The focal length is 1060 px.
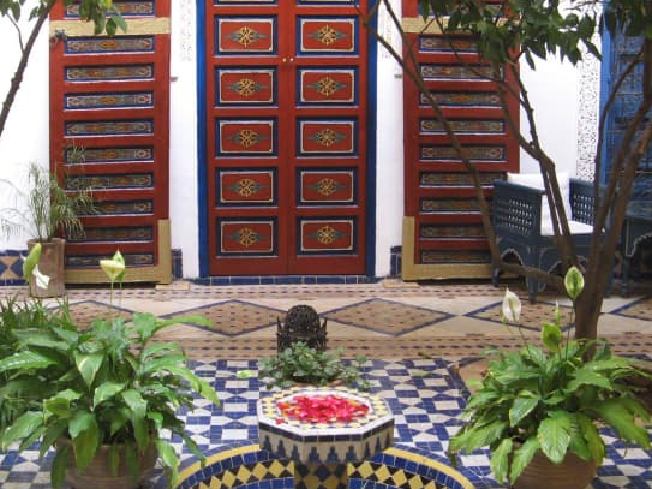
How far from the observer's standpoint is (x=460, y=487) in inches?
155

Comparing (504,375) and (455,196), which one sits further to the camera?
(455,196)

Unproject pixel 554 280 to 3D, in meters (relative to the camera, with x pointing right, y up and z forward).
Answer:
(1.03, -0.16, 4.85)

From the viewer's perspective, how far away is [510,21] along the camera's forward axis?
14.9ft

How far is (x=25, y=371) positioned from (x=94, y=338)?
0.28m

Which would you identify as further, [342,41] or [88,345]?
[342,41]

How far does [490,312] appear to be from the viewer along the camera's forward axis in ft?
22.5

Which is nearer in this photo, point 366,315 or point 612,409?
point 612,409

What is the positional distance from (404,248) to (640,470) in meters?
3.90

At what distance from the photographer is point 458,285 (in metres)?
7.81

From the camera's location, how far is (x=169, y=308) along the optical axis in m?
6.87

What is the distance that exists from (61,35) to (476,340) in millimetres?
3577

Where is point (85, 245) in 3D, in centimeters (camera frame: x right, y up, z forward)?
(-172, -1, 752)

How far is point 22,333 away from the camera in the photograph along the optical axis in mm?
3764

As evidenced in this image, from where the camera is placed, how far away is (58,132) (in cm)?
740

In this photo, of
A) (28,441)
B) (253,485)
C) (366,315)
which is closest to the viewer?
(28,441)

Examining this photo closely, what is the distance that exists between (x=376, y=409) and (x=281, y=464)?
29.6 inches

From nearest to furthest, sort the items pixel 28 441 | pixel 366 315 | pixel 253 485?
pixel 28 441 < pixel 253 485 < pixel 366 315

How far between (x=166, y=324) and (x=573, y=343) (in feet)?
4.80

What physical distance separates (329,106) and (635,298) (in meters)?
2.53

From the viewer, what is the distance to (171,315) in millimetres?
6635

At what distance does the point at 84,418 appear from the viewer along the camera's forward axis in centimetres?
345

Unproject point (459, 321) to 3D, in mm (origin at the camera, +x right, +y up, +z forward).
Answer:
(821, -475, 6614)
